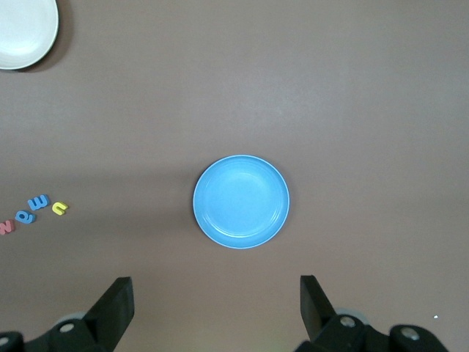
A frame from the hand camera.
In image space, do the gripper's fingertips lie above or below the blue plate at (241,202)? Below.
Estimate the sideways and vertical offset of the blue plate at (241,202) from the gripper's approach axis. Right: 26 mm and down: 43 mm.
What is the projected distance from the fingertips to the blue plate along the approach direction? 432 mm.
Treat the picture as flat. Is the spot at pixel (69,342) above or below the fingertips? Below.
